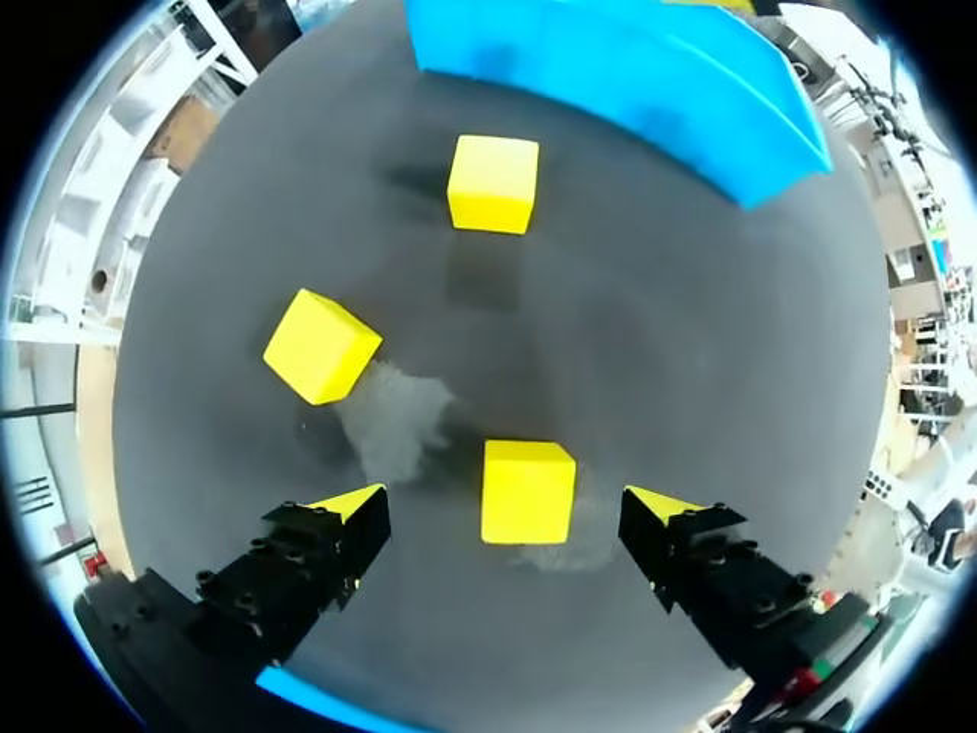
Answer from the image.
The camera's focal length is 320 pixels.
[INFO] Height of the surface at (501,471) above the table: 3.1 centimeters
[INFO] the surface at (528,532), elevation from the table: 3.1 centimeters
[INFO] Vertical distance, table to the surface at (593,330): 0.0 centimeters
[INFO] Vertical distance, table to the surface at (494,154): 3.0 centimeters
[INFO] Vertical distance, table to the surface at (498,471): 3.1 centimeters
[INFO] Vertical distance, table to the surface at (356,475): 0.0 centimeters
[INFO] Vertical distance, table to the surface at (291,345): 2.9 centimeters
